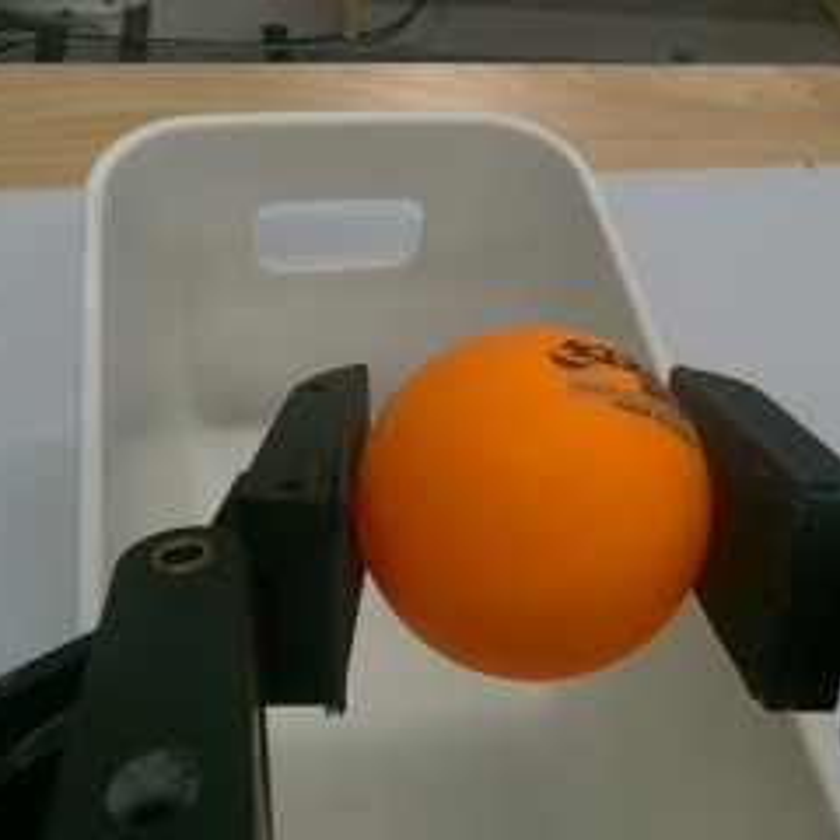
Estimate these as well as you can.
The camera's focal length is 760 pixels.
[request] closer to camera: the glossy orange ball or the white plastic bin?
[reply] the glossy orange ball
[request] Would you mind estimating how wide the glossy orange ball is? Roughly is fine.
[reply] about 4 cm
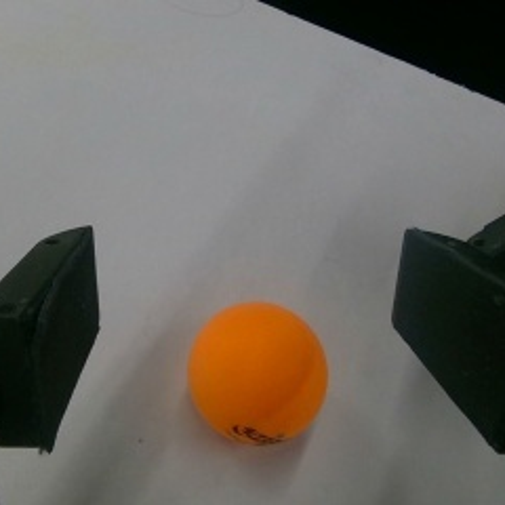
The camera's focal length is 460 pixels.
[request] Would you mind estimating how wide the orange ball is? Roughly is fine.
[reply] about 4 cm
